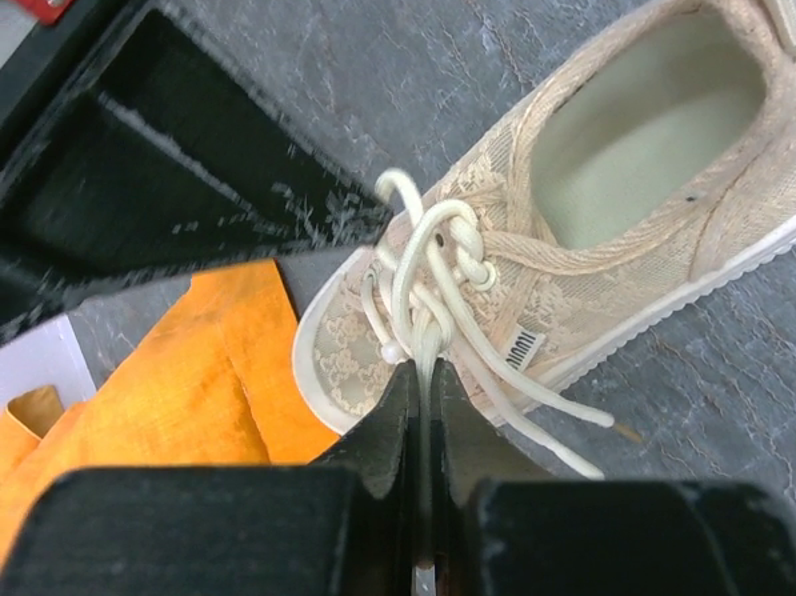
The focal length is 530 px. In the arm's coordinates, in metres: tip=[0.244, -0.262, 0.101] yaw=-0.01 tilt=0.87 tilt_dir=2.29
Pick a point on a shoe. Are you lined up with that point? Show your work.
Shoe: at (683, 152)
Where the gripper would land if it went straight down: (455, 359)
Offset right in the image ≈ 0.049 m
Offset up in the image ≈ 0.060 m
Image right, in the arm's axes = (cos(yaw), sin(yaw)) = (cos(-0.01), sin(-0.01)) = (1.000, -0.010)
Image up, in the arm's axes = (-sin(yaw), cos(yaw)) = (0.010, 1.000)
Move = offset right × image right + offset up × image up = 0.049 × (1.000, -0.010) + 0.060 × (0.010, 1.000) = (0.050, 0.060) m
New position = tip + move = (0.244, -0.262) + (0.050, 0.060) = (0.294, -0.202) m
Length of the move = √(0.050² + 0.060²) = 0.078 m
Lined up (within 0.02 m)? 0.078 ≥ 0.02, so no
